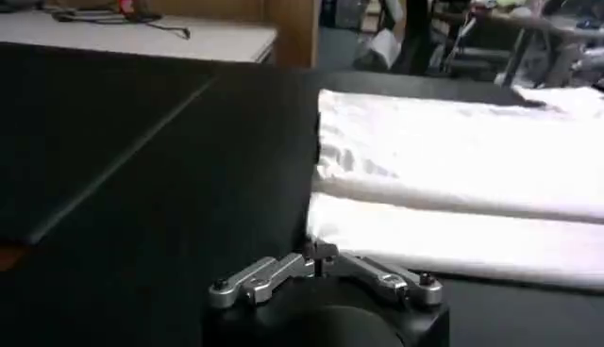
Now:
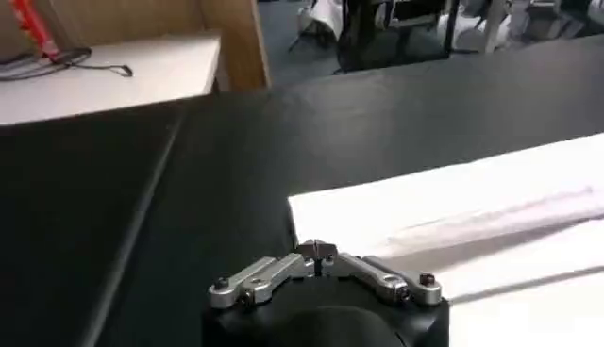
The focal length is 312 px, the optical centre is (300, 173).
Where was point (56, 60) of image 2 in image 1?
[128, 16]
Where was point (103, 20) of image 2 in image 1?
out of view
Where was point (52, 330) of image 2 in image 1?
[45, 187]
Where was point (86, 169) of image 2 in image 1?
[122, 88]
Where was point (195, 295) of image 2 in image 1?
[183, 195]
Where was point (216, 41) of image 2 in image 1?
[273, 31]
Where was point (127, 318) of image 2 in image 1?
[114, 196]
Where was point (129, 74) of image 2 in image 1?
[186, 37]
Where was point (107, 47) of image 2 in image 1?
[175, 18]
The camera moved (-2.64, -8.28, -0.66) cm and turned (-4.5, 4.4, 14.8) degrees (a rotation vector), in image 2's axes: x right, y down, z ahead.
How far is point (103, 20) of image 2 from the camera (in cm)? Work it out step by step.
Same point in image 1: out of view, so can't triangulate
Estimated depth ≈ 117.7 cm
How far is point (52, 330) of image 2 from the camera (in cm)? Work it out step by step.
Same point in image 1: (45, 187)
Lens distortion: small
Corrected for the turn = (45, 187) rotated by (4.5, -4.4, -14.8) degrees = (15, 235)
Disparity in y = 235 − 330 = -95 px
Pixels from centre = 235 − 173 = 62 px
Depth = (focal length × move down − pixels from centre × move ahead) ÷ disparity = (312 × (-8.28) − 62 × (-0.66)) ÷ (-95) = (-2583.36 − (-40.92)) ÷ (-95) = -2542.44 ÷ (-95) = 26.8 cm
